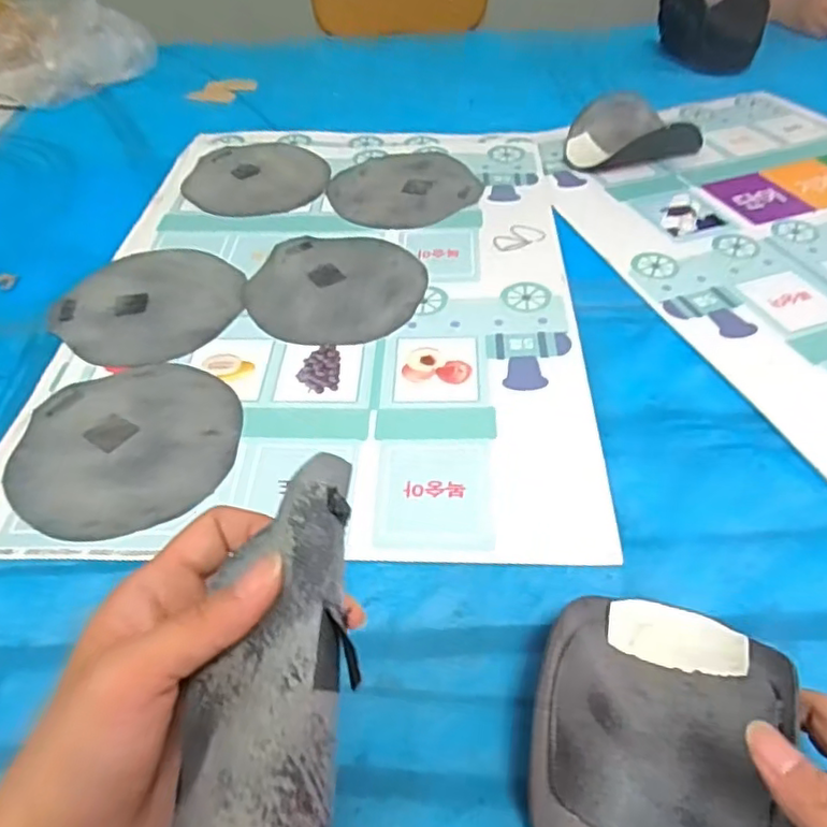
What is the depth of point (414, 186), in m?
0.671
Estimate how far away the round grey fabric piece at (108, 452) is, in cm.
44.1
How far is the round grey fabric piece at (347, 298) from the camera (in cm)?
55.9
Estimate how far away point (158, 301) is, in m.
0.545
